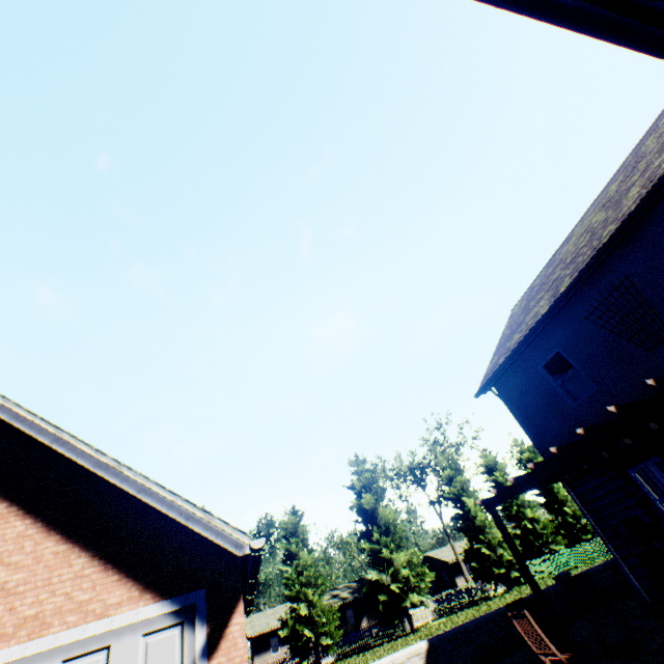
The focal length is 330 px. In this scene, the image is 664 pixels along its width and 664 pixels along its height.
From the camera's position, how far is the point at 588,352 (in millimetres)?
9422

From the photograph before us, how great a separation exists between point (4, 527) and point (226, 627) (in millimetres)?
4281

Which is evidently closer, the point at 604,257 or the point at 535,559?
the point at 604,257

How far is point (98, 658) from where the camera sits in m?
5.02

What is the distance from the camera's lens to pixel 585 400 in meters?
9.60

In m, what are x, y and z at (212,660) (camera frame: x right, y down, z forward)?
(-1.87, 5.13, 5.19)

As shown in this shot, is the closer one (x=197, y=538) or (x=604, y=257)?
(x=197, y=538)

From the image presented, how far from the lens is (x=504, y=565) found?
1193 inches

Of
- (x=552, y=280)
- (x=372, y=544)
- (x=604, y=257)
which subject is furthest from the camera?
(x=372, y=544)

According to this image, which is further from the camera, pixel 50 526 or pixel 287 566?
pixel 287 566

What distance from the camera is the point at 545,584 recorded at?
21.8 meters

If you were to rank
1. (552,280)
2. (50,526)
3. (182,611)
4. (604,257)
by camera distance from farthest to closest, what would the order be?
(552,280) > (604,257) > (50,526) > (182,611)

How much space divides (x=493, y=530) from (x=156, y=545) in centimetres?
3266

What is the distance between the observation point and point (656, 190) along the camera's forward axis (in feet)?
24.4

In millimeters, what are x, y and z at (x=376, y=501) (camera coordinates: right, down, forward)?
(4040, 15544, 30422)

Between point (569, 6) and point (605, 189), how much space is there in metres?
11.3

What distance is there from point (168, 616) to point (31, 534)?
2846 mm

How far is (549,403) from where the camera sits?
1067 centimetres

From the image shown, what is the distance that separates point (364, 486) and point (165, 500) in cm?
2827

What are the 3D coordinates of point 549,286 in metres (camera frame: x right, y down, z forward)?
(7.81, -1.62, 11.92)

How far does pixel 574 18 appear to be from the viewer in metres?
4.50

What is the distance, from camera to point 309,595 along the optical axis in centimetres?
2483

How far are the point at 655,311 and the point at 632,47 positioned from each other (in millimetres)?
5765
